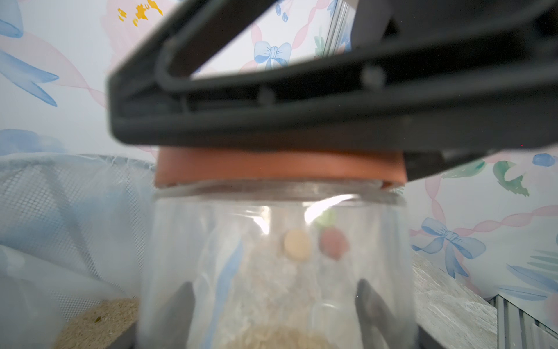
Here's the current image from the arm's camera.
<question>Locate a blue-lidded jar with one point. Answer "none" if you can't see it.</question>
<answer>none</answer>
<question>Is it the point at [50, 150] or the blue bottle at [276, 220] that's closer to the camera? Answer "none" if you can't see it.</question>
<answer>none</answer>
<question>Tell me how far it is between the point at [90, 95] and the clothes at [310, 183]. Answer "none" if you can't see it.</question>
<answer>none</answer>
